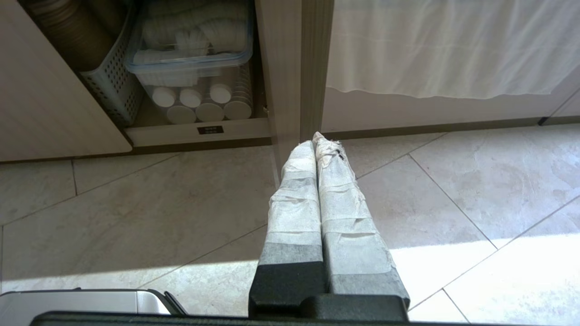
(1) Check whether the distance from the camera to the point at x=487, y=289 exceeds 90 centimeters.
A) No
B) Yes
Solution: A
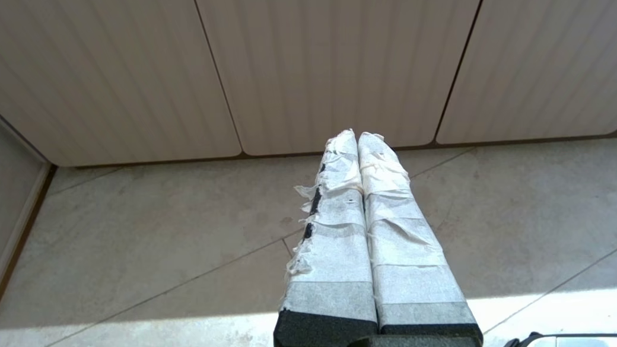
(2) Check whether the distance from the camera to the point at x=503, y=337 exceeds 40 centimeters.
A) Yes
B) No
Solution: A
